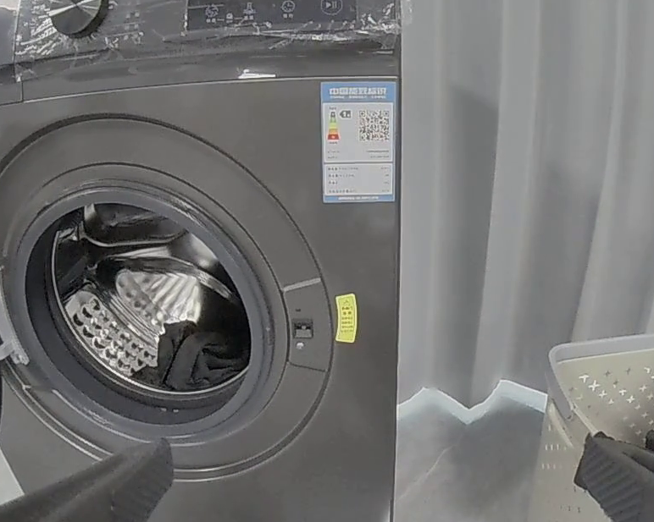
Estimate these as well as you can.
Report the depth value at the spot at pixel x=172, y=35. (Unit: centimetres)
The camera is 35.5 centimetres from the spot at pixel x=172, y=35.
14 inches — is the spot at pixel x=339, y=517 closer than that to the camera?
No.
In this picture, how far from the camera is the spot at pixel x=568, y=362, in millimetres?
Depth: 594 millimetres.
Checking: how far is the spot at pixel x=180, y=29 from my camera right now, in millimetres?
Approximately 353 millimetres.
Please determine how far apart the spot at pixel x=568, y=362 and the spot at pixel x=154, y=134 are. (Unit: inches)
About 24.5 inches, straight-line.
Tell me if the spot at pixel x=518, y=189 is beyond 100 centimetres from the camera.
No.
